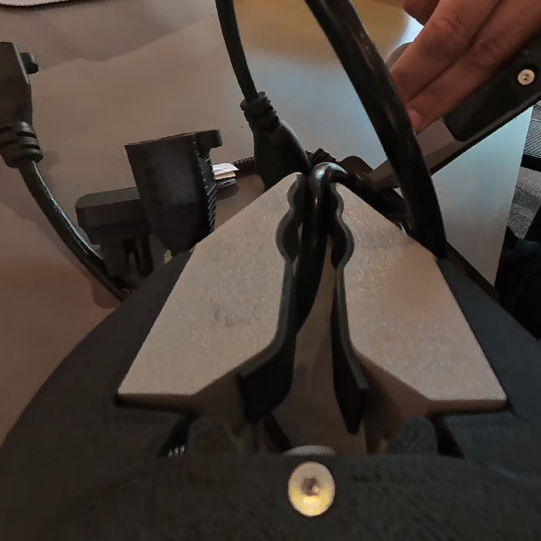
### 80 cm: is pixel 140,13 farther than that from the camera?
no

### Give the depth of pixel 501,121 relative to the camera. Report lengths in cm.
roughly 15.1 cm

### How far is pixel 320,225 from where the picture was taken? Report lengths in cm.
roughly 12.9 cm

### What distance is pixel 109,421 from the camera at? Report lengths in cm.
roughly 6.9 cm

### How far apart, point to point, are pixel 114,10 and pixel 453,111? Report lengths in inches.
roughly 14.1 in

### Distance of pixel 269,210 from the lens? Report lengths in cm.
roughly 10.9 cm

